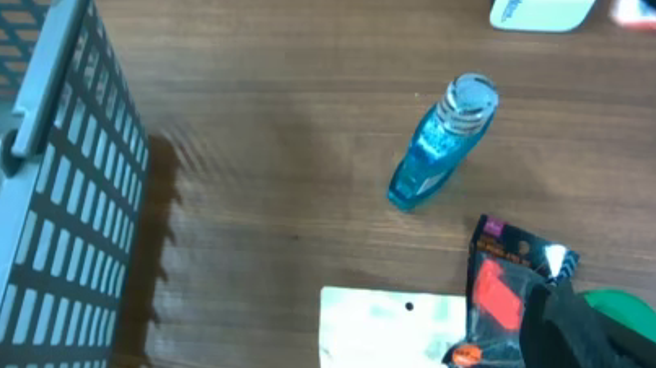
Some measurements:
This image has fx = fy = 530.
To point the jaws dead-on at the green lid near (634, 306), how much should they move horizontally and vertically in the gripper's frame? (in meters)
0.252 m to the right / 0.190 m down
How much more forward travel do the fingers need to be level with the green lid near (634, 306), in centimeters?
19.2 cm
